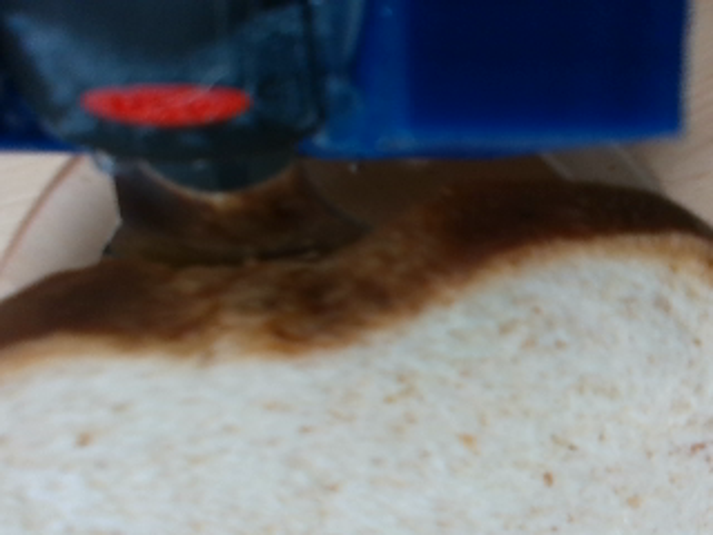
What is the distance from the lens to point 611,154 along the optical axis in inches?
4.99
